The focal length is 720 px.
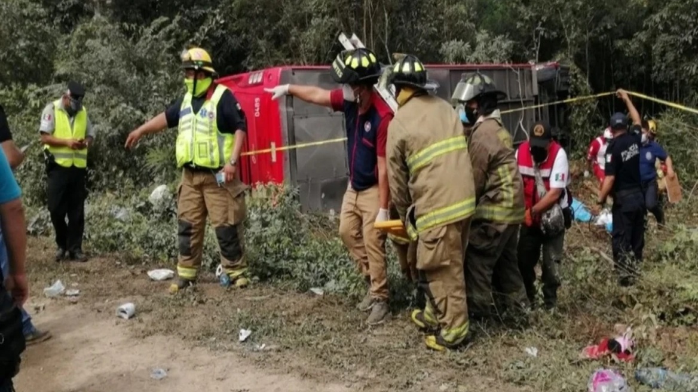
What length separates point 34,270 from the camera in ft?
21.7

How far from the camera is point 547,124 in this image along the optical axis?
521 cm

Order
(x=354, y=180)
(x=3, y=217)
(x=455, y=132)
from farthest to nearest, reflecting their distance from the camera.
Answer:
(x=354, y=180), (x=455, y=132), (x=3, y=217)

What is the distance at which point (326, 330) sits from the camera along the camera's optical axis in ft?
15.8

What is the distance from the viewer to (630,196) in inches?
259

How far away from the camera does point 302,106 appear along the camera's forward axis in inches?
351

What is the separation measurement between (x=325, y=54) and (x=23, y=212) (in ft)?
39.2

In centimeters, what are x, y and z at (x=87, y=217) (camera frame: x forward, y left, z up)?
(864, 314, -25)

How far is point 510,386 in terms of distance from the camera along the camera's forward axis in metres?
3.88

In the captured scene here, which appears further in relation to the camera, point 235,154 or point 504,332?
point 235,154

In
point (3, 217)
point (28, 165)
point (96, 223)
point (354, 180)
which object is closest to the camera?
point (3, 217)

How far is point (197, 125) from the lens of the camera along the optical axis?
5.63 metres

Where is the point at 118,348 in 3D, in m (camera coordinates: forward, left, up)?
(4.68, 1.50, -0.99)

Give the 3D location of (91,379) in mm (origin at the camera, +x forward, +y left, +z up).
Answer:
(4199, 1505, -1072)

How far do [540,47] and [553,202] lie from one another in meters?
12.3

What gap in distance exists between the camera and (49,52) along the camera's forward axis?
1411 centimetres

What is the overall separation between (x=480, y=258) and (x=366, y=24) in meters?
10.3

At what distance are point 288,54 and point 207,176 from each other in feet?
31.7

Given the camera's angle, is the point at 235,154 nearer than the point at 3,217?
No

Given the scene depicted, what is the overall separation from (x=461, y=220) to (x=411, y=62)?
3.31ft

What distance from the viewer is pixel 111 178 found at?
10.9 metres

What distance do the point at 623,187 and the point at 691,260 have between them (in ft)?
2.85

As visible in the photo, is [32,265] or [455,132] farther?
[32,265]
